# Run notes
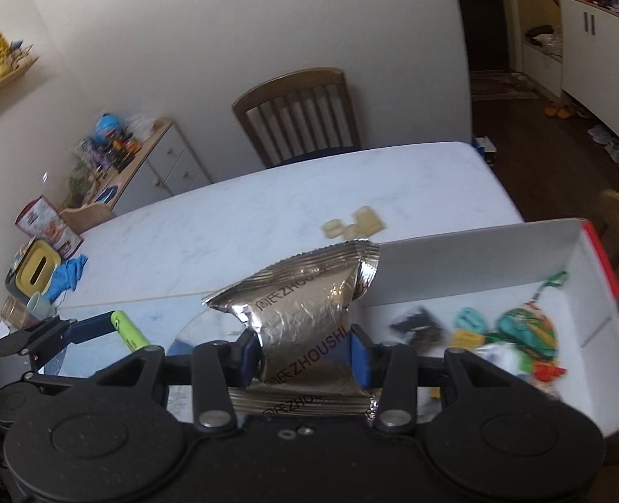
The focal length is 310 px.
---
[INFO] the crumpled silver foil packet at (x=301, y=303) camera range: 13 cm
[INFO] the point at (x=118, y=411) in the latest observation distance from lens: 5 cm
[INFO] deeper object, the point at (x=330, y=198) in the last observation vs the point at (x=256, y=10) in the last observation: The point at (x=256, y=10) in the last observation
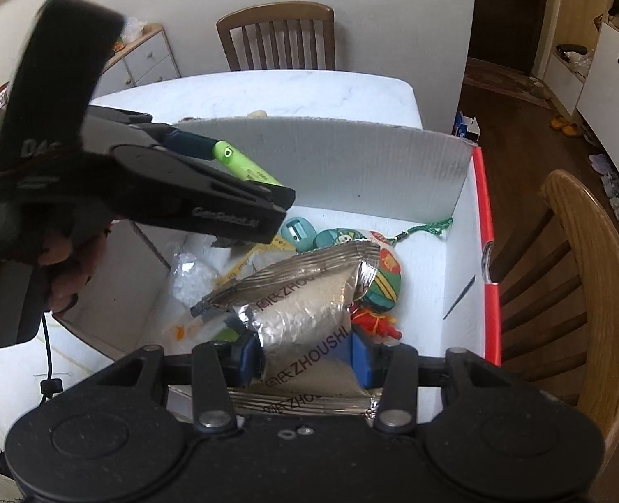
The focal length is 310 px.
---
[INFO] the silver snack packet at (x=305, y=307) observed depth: 13 cm
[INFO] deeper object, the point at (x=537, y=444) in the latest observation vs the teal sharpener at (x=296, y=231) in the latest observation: The teal sharpener at (x=296, y=231) in the latest observation
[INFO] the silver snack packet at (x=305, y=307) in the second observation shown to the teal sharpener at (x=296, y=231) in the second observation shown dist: 16 cm
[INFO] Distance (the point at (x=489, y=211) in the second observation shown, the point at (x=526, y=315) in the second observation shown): 36 cm
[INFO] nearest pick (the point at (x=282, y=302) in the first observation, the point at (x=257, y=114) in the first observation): The point at (x=282, y=302) in the first observation
